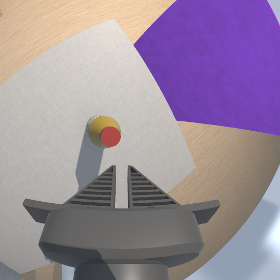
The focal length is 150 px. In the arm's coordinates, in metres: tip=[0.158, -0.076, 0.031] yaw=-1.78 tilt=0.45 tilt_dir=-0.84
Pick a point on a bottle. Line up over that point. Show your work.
Bottle: pixel (107, 134)
Where the gripper would land: (100, 143)
Error right in the picture ≈ 0.005 m
Error up in the picture ≈ 0.020 m
Picture right, in the arm's axes = (cos(yaw), sin(yaw)) = (cos(-1.78), sin(-1.78)) = (-0.208, -0.978)
Picture up, in the arm's axes = (-sin(yaw), cos(yaw)) = (0.978, -0.208)
Move = error right × picture right + error up × picture up = 0.005 × (-0.208, -0.978) + 0.020 × (0.978, -0.208) = (0.019, -0.009) m
Target = tip + move = (0.158, -0.076) + (0.019, -0.009) = (0.177, -0.085) m
Distance to move = √(0.019² + (-0.009)²) = 0.021 m
Lined up already (within 0.02 m)? 0.021 ≥ 0.02, so no
